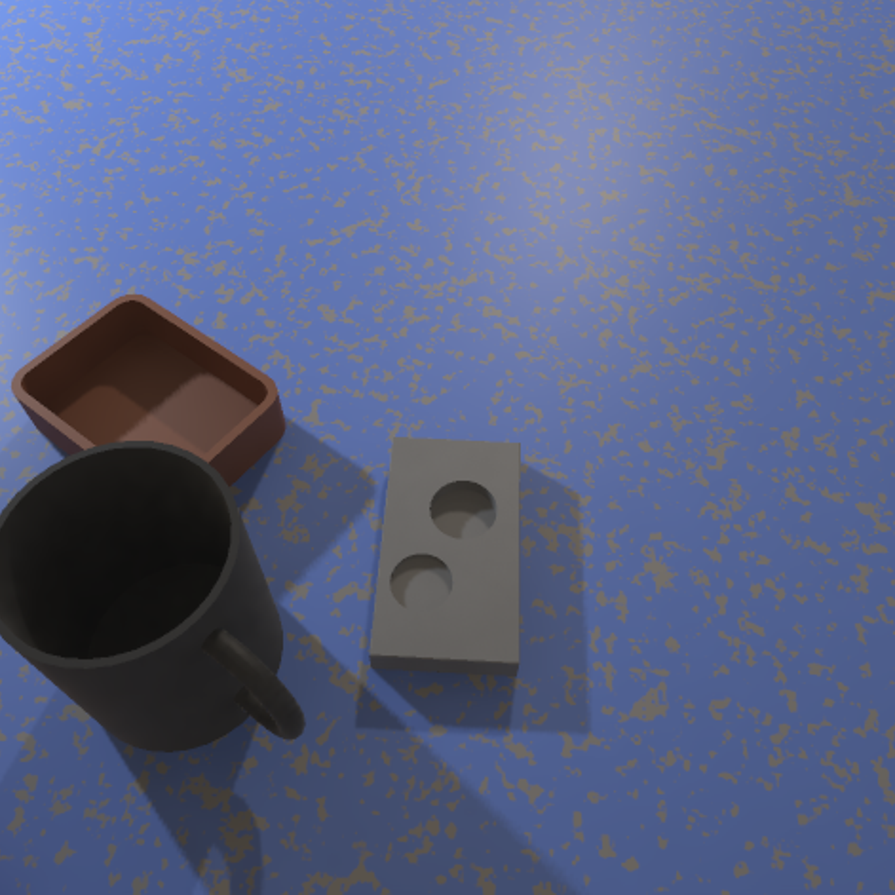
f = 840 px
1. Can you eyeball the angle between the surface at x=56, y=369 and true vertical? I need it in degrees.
0
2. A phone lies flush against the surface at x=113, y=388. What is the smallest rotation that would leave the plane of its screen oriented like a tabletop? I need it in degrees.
0
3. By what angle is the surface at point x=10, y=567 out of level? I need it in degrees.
90
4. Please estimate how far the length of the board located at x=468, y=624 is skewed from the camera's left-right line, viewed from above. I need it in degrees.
87
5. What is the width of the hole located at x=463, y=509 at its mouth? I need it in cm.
3.2
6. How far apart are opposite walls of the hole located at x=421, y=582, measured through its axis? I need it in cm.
2.8
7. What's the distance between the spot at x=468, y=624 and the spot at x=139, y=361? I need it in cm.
24.0
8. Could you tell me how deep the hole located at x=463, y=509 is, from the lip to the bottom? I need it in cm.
0.8
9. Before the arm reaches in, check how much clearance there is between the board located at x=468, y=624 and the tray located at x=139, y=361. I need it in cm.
6.0
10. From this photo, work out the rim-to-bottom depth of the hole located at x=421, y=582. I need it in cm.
0.4
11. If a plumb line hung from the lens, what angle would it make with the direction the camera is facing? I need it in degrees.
34
